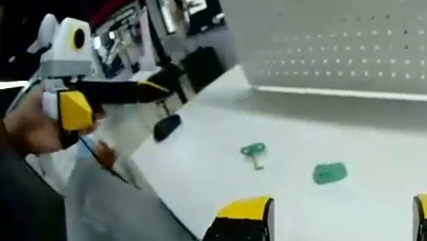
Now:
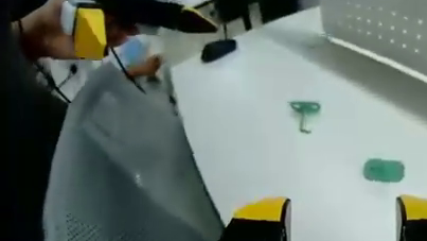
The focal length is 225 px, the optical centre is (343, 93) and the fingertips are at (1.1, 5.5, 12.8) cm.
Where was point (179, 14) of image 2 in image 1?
[137, 88]
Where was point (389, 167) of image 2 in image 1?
[334, 169]
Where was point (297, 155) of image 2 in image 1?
[259, 187]
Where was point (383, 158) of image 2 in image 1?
[327, 164]
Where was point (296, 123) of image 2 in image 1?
[250, 165]
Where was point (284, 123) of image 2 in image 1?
[241, 168]
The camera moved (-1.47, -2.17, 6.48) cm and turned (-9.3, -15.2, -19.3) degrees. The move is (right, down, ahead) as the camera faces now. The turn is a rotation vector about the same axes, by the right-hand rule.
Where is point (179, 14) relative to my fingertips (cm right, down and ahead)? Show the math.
Same point in image 1: (137, 88)
Lens distortion: too large to triangulate
Depth by eye ~ 17.7 cm
Right of the camera ~ -17.0 cm
Down from the camera ~ -8.2 cm
Offset = (right, down, depth) - fingertips = (-17.0, -8.2, 17.7) - (1.1, 5.5, 12.8) = (-18.1, -13.7, 4.9) cm
Would the fingertips close on that exact spot? no
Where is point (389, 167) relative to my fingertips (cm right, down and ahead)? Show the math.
Same point in image 1: (334, 169)
Lens distortion: small
Corrected for the turn = (334, 169) rotated by (9.3, 15.2, 19.3) degrees = (374, 134)
Disparity in y = 134 - 167 = -33 px
Pixels from centre = 134 - 93 = 41 px
Depth = (focal length * move down - pixels from centre * move ahead) / disparity = (225 * (-2.17) - 41 * 6.48) / (-33) = (-488.25 - 265.68) / (-33) = -753.93 / (-33) = 22.8 cm
Right of the camera ~ 4.9 cm
Down from the camera ~ 7.8 cm
Offset = (right, down, depth) - fingertips = (4.9, 7.8, 22.8) - (1.1, 5.5, 12.8) = (3.8, 2.3, 10.0) cm
Would the fingertips close on that exact spot? no
